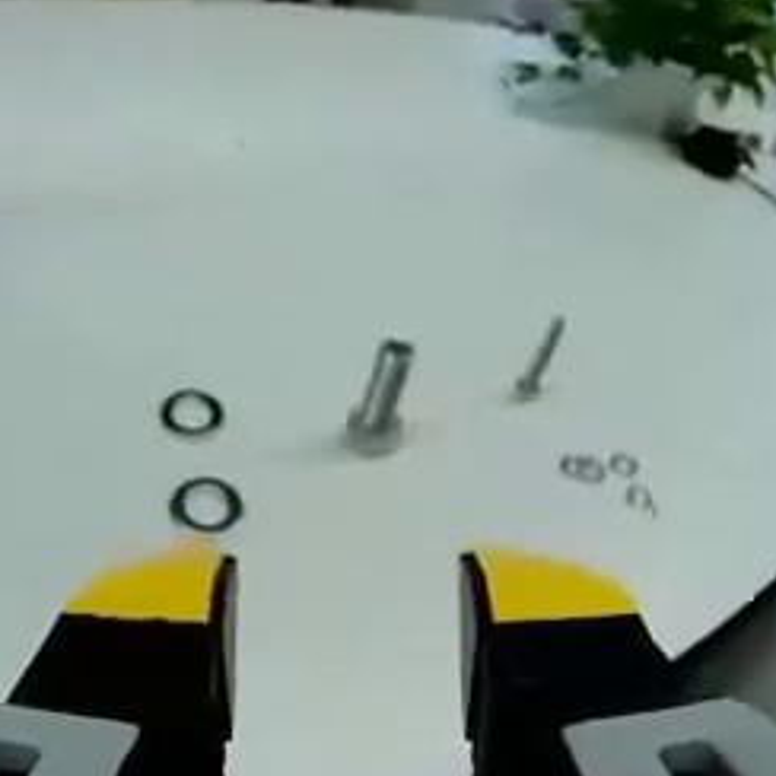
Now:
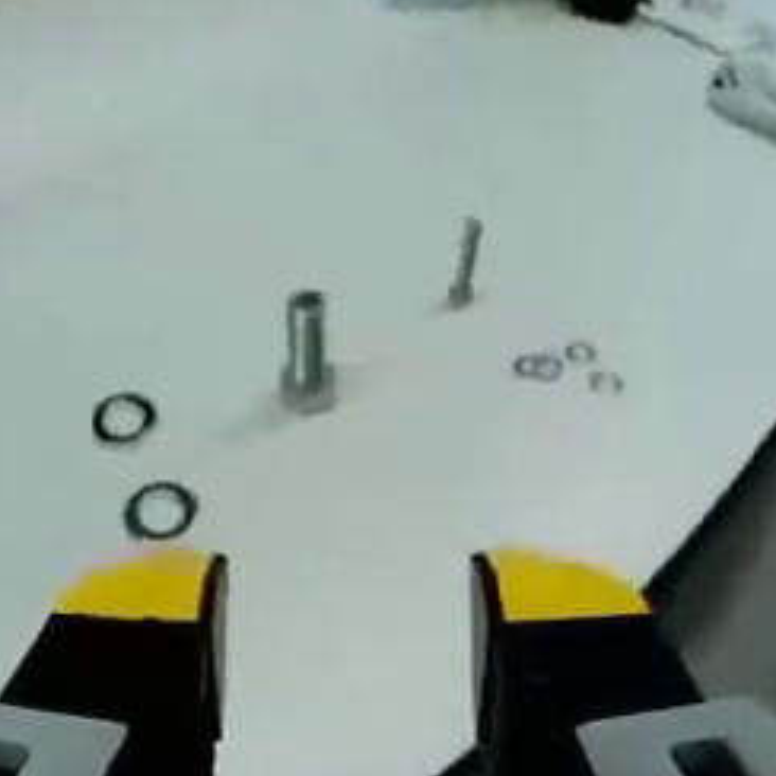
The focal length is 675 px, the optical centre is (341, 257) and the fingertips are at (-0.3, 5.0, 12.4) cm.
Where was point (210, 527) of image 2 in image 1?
[250, 534]
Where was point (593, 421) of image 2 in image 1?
[622, 531]
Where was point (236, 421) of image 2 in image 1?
[298, 444]
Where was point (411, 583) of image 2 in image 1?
[433, 628]
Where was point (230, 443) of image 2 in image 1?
[288, 463]
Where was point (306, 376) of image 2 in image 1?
[376, 420]
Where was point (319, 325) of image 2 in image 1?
[403, 374]
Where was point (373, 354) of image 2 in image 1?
[436, 419]
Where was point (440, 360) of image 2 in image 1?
[495, 441]
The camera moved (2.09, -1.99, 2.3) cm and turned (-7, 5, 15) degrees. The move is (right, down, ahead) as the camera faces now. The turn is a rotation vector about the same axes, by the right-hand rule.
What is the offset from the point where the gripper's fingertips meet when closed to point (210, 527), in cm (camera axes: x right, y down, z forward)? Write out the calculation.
Same point in image 1: (250, 534)
Lens distortion: significant, but it mostly cancels in the depth
Corrected for the turn = (250, 534) rotated by (7, -5, -15) degrees = (257, 466)
Shift in y = 466 − 527 = -61 px
Pixels from centre = 466 − 257 = 209 px
Depth = (focal length × move down − pixels from centre × move ahead) ÷ shift = (675 × (-1.99) − 209 × 2.3) ÷ (-61) = (-1343.25 − 480.7) ÷ (-61) = -1823.95 ÷ (-61) = 29.9 cm
Right of the camera ≈ -6.3 cm
Down from the camera ≈ 12.8 cm
From the fingertips = (right, down, depth) − fingertips = (-6.3, 12.8, 29.9) − (-0.3, 5.0, 12.4) = (-6.0, 7.8, 17.5) cm
If I closed now, would that point be between the fingertips? no
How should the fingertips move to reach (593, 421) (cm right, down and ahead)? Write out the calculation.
Same point in image 1: (622, 531)
Lens distortion: too large to triangulate
Estimated depth ≈ 34.2 cm
Right of the camera ≈ 13.7 cm
Down from the camera ≈ 8.9 cm
From the fingertips = (right, down, depth) − fingertips = (13.7, 8.9, 34.2) − (-0.3, 5.0, 12.4) = (14.0, 3.9, 21.8) cm
If I closed now, would that point be between the fingertips? no
